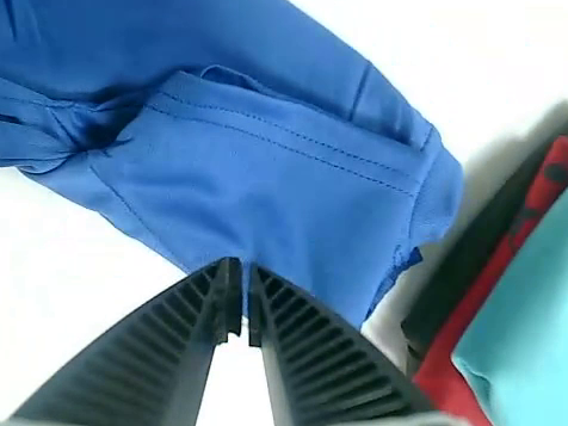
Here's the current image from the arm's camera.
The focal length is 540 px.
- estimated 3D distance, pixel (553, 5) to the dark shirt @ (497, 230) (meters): 0.110
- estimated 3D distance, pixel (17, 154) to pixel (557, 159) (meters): 0.223
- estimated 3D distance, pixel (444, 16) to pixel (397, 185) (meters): 0.081
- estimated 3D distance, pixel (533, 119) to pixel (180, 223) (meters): 0.172
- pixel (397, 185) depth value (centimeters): 22.9
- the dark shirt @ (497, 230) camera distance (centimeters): 24.0
